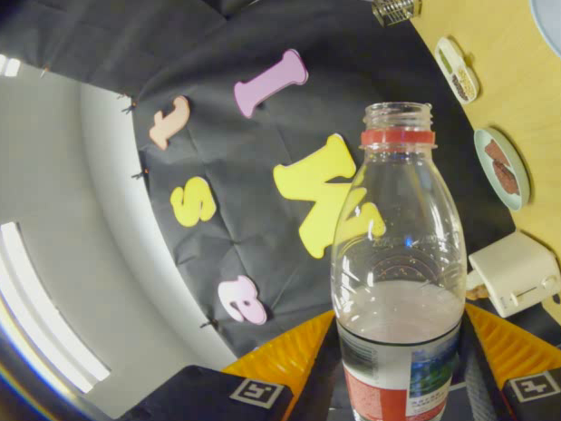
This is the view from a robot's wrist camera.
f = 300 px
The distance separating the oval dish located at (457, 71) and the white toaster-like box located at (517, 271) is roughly 48 cm.
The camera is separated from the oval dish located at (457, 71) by 47 cm.
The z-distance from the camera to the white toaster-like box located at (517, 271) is 40 cm.
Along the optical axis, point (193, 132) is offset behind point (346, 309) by 107 cm.
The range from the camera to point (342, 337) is 12 cm.
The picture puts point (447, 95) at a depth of 65 cm.
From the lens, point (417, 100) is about 69 cm away.
